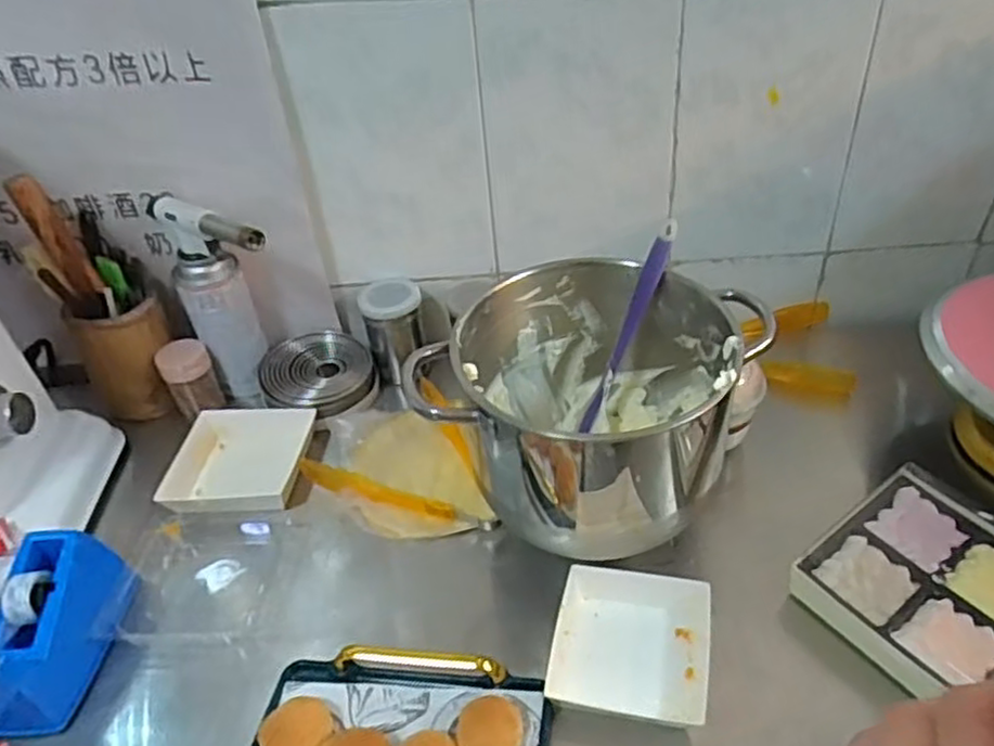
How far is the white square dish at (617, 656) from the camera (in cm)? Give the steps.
Edges: (553, 633), (710, 657)
Real span ≈ 13.4 cm
Span in the image = sqrt((710 - 553)^2 + (657 - 633)^2) = 159 px
Focal length ≈ 750 px
Distance = focal length * real span / span in the image = 750 * 13.4 / 159 = 63.2 cm
